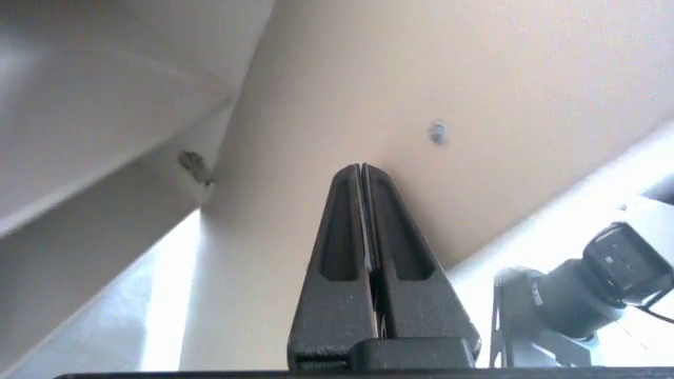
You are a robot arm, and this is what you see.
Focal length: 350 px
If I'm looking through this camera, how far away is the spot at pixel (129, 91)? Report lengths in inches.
Depth: 14.4 inches.

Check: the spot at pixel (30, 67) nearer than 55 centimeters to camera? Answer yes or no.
Yes.

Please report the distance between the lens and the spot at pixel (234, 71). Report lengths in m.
It's 0.427 meters away.

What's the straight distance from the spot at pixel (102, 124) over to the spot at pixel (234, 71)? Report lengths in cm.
Approximately 16.4 centimeters.

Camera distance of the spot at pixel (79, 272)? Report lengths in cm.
Maybe 48.2 centimeters.

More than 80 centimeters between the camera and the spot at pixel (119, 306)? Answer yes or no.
No.

